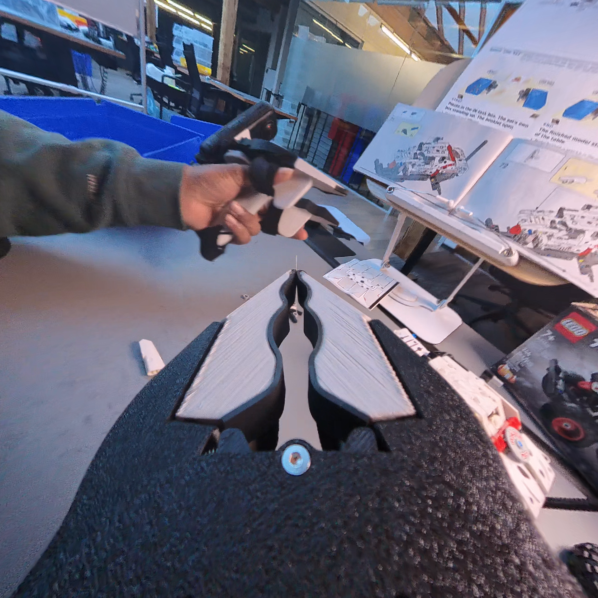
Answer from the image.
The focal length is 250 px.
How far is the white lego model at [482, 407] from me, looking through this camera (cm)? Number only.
20.1
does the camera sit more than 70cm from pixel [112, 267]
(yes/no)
No.
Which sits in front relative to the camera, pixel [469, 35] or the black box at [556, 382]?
black box at [556, 382]
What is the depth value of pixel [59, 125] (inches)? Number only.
17.3
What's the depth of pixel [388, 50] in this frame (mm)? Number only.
3710
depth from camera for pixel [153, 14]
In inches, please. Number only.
169.8
